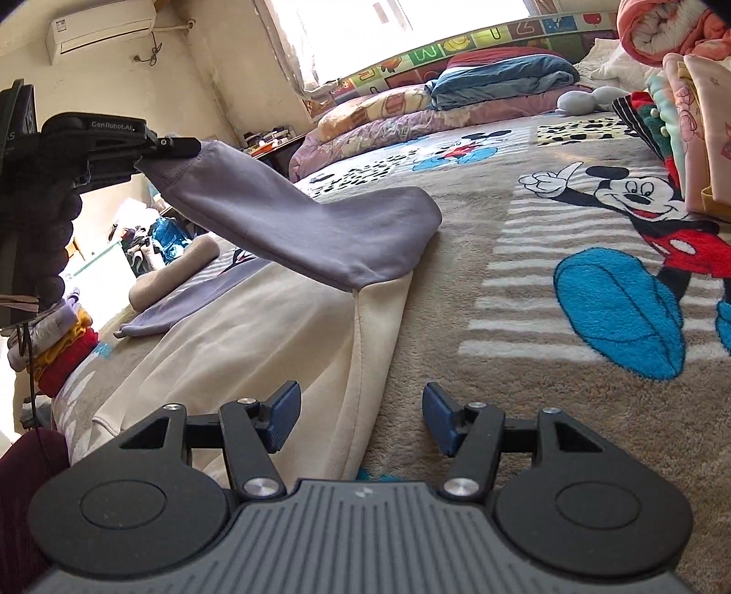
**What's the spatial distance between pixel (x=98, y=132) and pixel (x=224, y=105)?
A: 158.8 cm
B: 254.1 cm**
B: 254.1 cm

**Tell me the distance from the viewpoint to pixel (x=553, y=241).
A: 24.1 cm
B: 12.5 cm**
A: 24.1 cm

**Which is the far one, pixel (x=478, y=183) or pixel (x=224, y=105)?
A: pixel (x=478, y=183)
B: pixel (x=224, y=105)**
B: pixel (x=224, y=105)

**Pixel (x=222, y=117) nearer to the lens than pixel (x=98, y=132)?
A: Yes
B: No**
B: No

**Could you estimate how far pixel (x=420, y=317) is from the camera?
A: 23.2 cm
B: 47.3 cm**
A: 23.2 cm

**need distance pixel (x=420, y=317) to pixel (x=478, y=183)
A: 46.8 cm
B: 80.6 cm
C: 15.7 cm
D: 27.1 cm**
D: 27.1 cm

